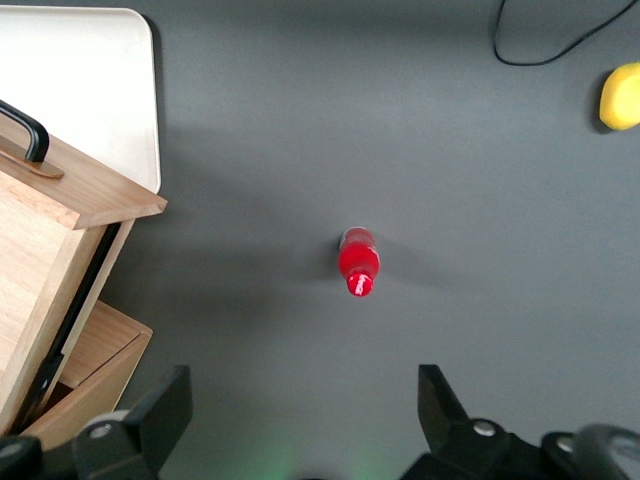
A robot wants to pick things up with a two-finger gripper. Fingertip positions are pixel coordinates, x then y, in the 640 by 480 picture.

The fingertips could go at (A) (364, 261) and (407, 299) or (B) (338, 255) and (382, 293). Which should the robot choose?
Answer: B

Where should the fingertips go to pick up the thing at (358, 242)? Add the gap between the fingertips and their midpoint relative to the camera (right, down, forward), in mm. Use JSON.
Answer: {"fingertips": [[337, 272], [383, 268]], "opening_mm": 51, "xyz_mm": [40, 34, 435]}

